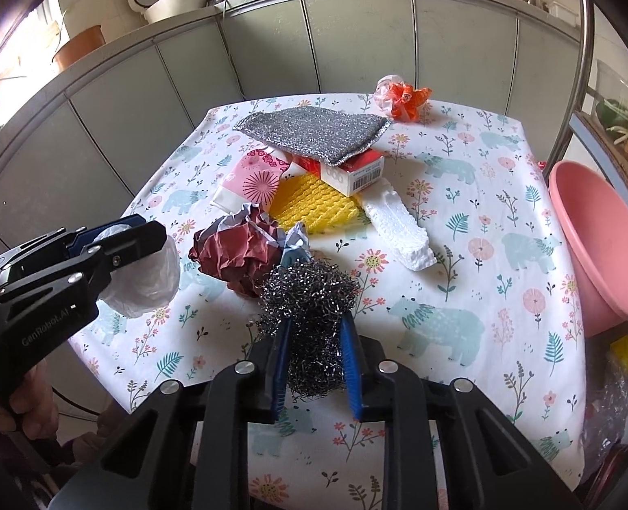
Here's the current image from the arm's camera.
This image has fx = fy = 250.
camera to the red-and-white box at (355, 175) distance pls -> 17.9 cm
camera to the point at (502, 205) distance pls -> 18.1 cm
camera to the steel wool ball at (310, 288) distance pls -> 11.9 cm
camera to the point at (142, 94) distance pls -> 51.4 cm
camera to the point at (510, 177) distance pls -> 19.7 cm
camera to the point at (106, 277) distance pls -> 9.2 cm
